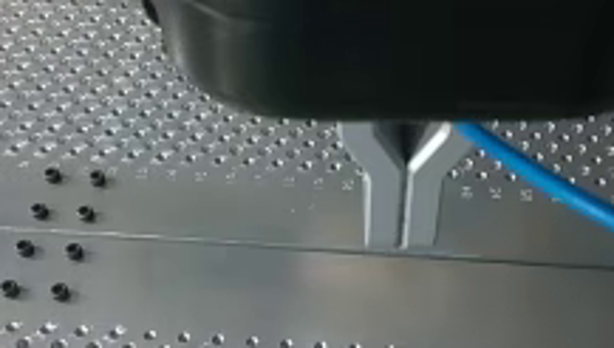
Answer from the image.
What's the camera depth reading for the spot at pixel 496,253? Use centimeters.
53.9 cm.
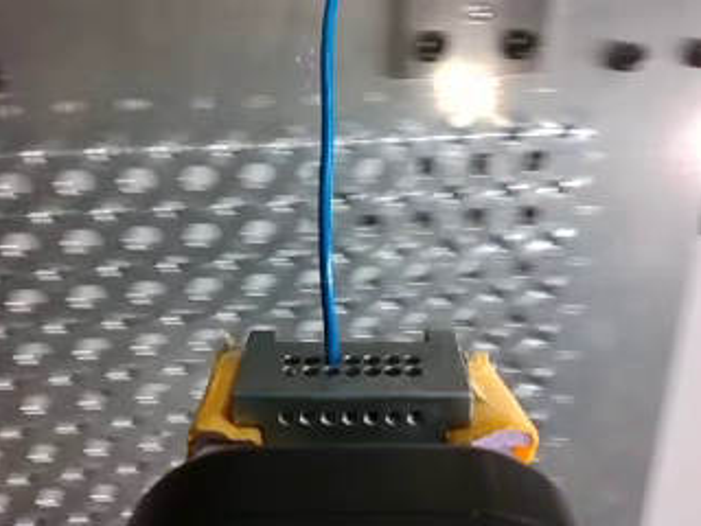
What's the camera depth reading for the spot at pixel 207,270? Use centimeters.
23.5 cm.
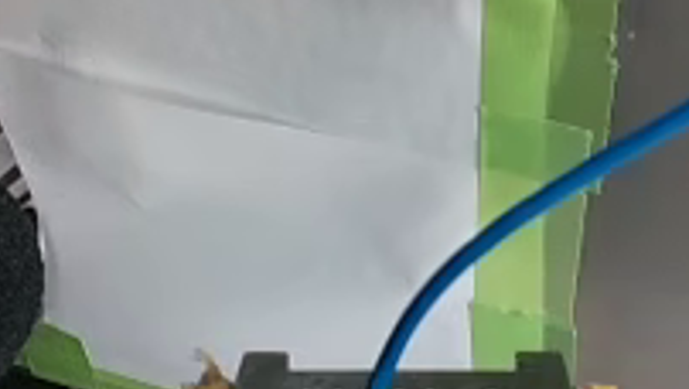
What's the camera depth reading for the spot at pixel 434,230? Use centimeters.
38.9 cm.
